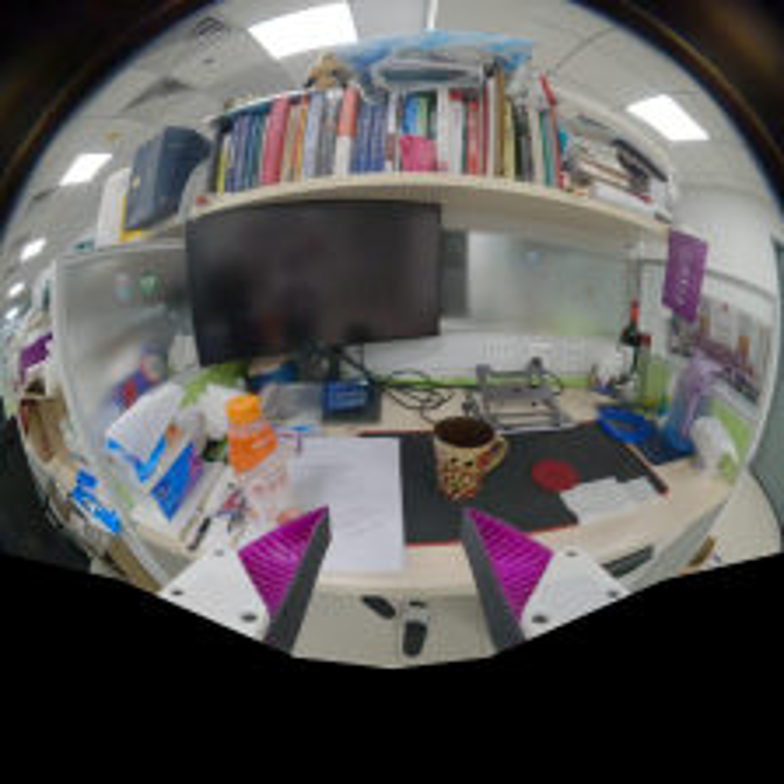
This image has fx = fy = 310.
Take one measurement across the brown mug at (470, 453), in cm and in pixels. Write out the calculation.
Actual size ~ 12.6 cm
Opposite edges: (470, 418), (470, 495)
Apparent size = 495 - 418 = 77 px
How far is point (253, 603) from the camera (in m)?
0.061
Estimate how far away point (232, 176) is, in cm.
49.8
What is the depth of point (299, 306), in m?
0.641
